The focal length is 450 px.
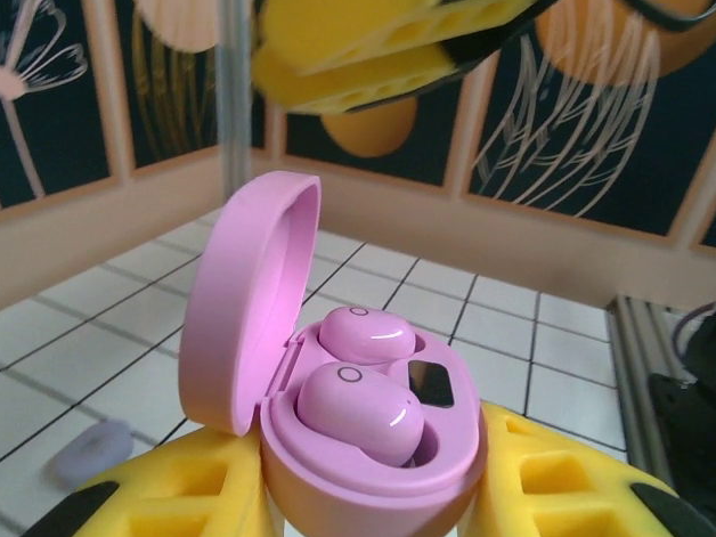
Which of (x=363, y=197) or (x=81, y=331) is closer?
(x=81, y=331)

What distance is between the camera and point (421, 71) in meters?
0.140

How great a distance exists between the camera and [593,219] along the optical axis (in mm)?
709

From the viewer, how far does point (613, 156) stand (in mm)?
664

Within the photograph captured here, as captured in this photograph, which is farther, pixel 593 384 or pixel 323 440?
pixel 593 384

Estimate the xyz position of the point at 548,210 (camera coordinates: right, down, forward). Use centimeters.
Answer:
(31.0, -9.4, 72.9)

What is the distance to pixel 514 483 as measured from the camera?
6.2 cm

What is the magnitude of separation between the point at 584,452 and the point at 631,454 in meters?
0.466

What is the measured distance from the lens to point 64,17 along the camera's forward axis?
0.531 meters

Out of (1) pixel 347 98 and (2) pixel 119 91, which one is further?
(2) pixel 119 91

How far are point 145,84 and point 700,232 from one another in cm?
85.0

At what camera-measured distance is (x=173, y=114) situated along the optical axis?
730mm

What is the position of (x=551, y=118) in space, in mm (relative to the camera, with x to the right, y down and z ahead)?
(291, -226, 675)

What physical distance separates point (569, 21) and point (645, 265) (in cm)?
38.4

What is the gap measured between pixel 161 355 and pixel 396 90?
444 mm

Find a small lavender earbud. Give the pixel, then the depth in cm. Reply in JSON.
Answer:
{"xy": [96, 445], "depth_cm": 35.9}

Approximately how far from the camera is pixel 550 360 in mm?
563

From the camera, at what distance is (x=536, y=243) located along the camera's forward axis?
75.6cm
